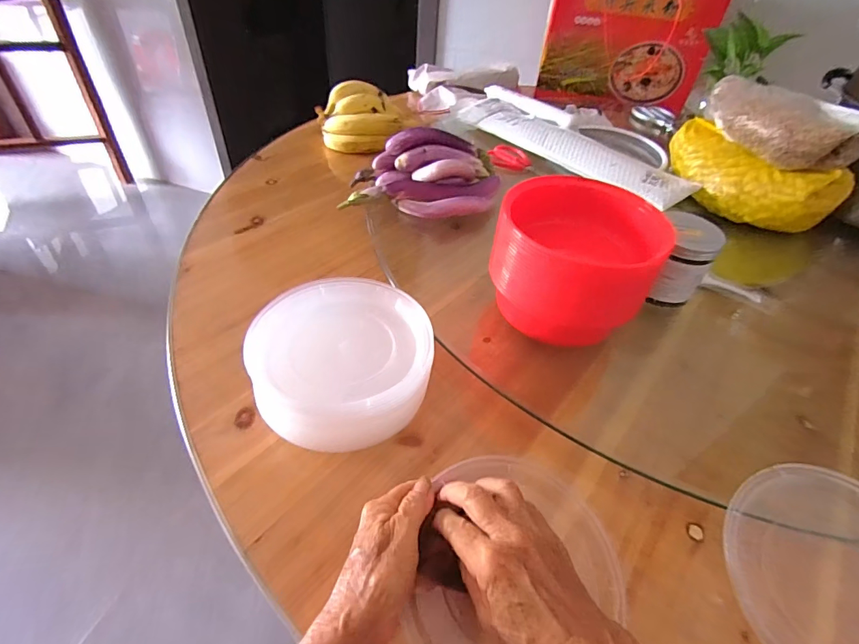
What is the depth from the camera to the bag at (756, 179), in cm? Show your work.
Edge pixels: (669, 143), (843, 203)
Actual size across the view ≈ 29.7 cm
Apparent size = √((843 − 669)² + (203 − 143)²) = 184 px
Focal length ≈ 440 px
Depth = focal length × actual size ÷ apparent size = 440 × 29.7 ÷ 184 = 71.0 cm
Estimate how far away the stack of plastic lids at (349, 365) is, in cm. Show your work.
Edge pixels: (242, 359), (433, 359)
Actual size across the view ≈ 19.3 cm
Apparent size = 433 − 242 = 191 px
Depth = focal length × actual size ÷ apparent size = 440 × 19.3 ÷ 191 = 44.5 cm
